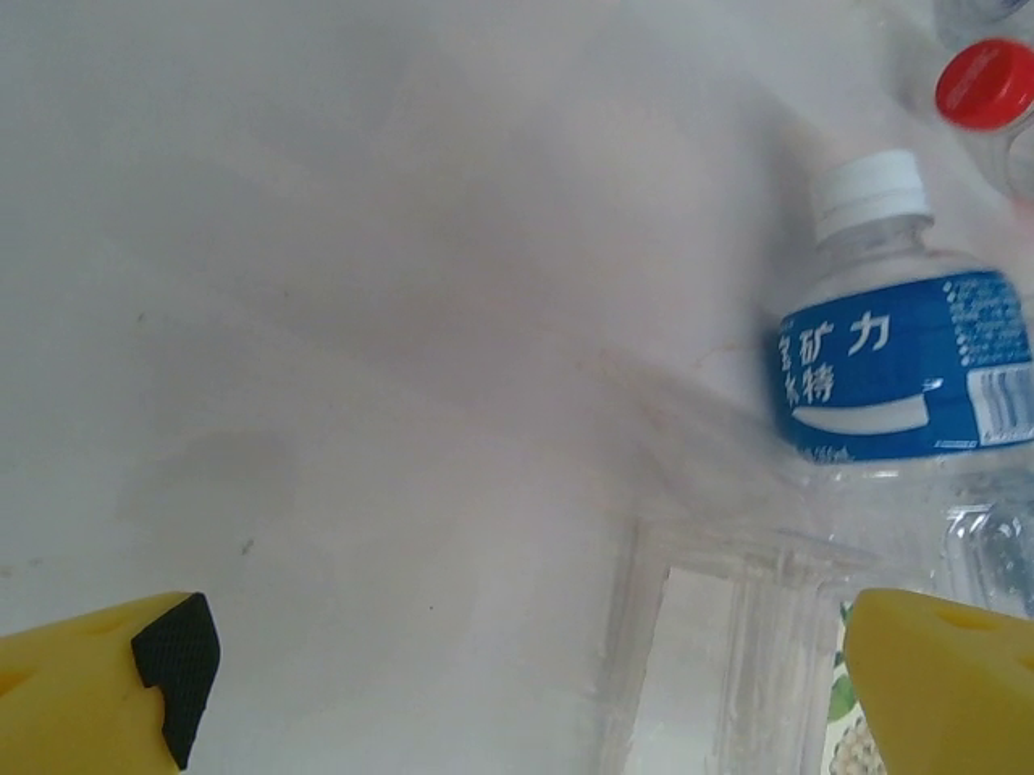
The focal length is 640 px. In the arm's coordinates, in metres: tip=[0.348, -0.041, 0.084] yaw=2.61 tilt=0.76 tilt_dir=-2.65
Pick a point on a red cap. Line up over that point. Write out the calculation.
Red cap: pixel (986, 83)
Where the gripper would land: (404, 576)
Offset right in the image ≈ 0.196 m
Offset up in the image ≈ 0.163 m
Image right, in the arm's axes = (cos(yaw), sin(yaw)) = (cos(2.61), sin(2.61)) = (-0.862, 0.507)
Image up, in the arm's axes = (-sin(yaw), cos(yaw)) = (-0.507, -0.862)
Move = offset right * image right + offset up * image up = 0.196 * (-0.862, 0.507) + 0.163 * (-0.507, -0.862) = (-0.252, -0.041) m
New position = tip + move = (0.348, -0.041) + (-0.252, -0.041) = (0.096, -0.082) m
Length of the move = sqrt((-0.252)^2 + (-0.041)^2) = 0.255 m
Lined up to begin with (within 0.02 m)? 0.255 >= 0.02, so no
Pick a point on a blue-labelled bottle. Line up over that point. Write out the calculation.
Blue-labelled bottle: pixel (897, 372)
Where the gripper would land: (404, 576)
Offset right in the image ≈ 0.117 m
Offset up in the image ≈ 0.050 m
Image right, in the arm's axes = (cos(yaw), sin(yaw)) = (cos(2.61), sin(2.61)) = (-0.862, 0.507)
Image up, in the arm's axes = (-sin(yaw), cos(yaw)) = (-0.507, -0.862)
Move = offset right * image right + offset up * image up = 0.117 * (-0.862, 0.507) + 0.050 * (-0.507, -0.862) = (-0.126, 0.016) m
New position = tip + move = (0.348, -0.041) + (-0.126, 0.016) = (0.222, -0.025) m
Length of the move = sqrt((-0.126)^2 + 0.016^2) = 0.127 m
Lined up to begin with (within 0.02 m)? 0.127 >= 0.02, so no
